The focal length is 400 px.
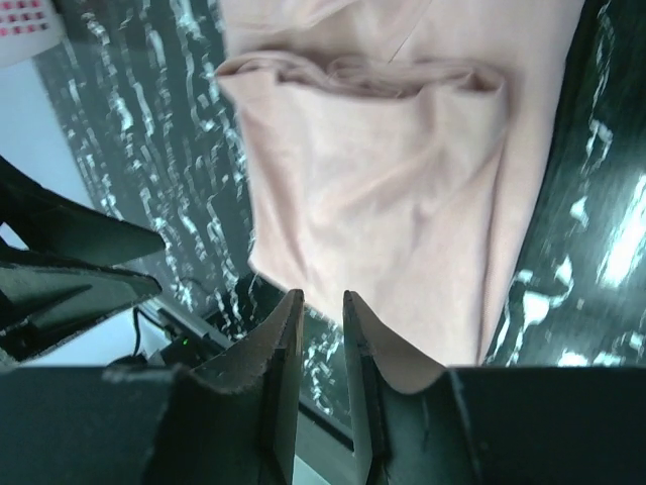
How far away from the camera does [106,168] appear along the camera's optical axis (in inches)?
21.51

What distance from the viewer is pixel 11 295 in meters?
0.203

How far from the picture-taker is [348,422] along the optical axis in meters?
0.424

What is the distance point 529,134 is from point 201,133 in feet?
0.909

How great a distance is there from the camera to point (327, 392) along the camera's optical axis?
42.4 cm

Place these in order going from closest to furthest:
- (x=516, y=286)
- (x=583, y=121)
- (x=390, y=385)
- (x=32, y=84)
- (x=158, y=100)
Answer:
1. (x=390, y=385)
2. (x=583, y=121)
3. (x=516, y=286)
4. (x=158, y=100)
5. (x=32, y=84)

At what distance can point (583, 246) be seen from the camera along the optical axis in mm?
185

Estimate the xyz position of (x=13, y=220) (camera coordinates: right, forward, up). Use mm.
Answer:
(-189, 236, 16)

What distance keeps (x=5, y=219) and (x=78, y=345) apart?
27.78 inches

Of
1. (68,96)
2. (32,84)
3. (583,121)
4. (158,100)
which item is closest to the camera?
(583,121)

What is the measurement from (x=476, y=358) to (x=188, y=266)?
1.278 ft

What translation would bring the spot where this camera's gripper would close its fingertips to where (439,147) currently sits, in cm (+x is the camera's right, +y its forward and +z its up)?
(5.5, 3.6, 6.6)

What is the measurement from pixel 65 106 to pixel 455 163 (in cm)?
57.5

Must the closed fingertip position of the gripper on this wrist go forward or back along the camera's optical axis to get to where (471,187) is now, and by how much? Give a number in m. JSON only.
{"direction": "forward", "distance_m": 0.039}

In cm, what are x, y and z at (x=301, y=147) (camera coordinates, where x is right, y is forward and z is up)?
(-1.6, 25.1, 6.3)

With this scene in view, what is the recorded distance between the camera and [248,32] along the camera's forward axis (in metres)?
0.233

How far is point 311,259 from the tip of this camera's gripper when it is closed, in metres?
0.127

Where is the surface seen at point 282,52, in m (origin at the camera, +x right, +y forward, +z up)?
(-0.026, 0.225, 0.111)

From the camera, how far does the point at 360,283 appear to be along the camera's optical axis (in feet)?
0.829

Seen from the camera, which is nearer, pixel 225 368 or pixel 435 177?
pixel 225 368

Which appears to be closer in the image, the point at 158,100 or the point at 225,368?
the point at 225,368

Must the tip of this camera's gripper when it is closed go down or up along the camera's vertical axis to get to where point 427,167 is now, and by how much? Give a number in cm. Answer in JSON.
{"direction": "up", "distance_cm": 5.8}

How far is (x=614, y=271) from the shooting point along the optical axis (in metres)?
0.181

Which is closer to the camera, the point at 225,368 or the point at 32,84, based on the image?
the point at 225,368

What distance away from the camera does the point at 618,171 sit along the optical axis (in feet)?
0.532

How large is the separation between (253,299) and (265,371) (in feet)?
1.191

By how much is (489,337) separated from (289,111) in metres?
0.183
